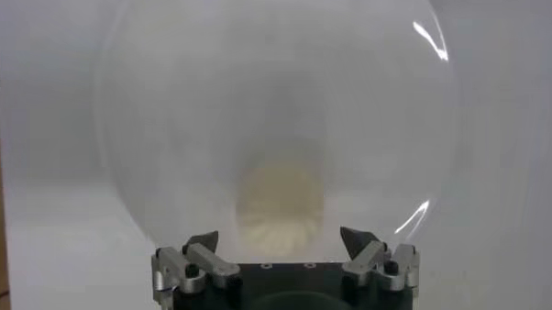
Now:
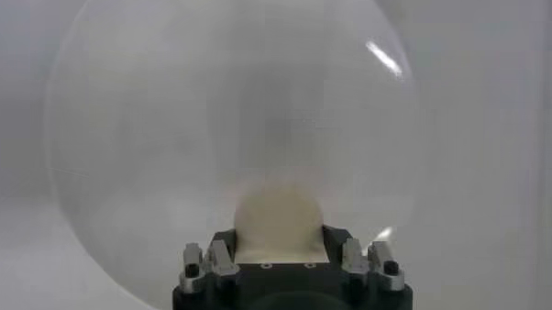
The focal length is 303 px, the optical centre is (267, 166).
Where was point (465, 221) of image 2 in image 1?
[492, 214]
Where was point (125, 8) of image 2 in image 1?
out of view
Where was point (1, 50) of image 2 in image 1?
[59, 16]
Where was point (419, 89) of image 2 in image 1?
[455, 78]
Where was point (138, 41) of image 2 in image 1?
[188, 13]
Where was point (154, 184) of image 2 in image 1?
[194, 155]
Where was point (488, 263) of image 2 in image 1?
[512, 259]
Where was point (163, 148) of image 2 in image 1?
[205, 120]
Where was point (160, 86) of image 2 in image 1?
[206, 59]
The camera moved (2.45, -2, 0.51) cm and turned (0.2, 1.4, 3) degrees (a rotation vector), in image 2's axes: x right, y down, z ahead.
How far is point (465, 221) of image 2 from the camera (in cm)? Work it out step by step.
Match in image 1: (492, 214)
Lens distortion: small
Corrected for the turn = (492, 214) rotated by (-0.2, -1.4, -3) degrees = (483, 203)
Shift in x = 483 - 465 = 18 px
Pixels from centre = 483 - 267 = 216 px
Depth = (focal length × move right - pixels from centre × move ahead) / shift = (303 × 2.45 - 216 × 0.51) / 18 = (742.35 - 110.16) / 18 = 632.19 / 18 = 35.1 cm
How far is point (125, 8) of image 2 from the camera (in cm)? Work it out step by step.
Match in image 1: out of view, so can't triangulate
Estimated depth ≈ 21.7 cm
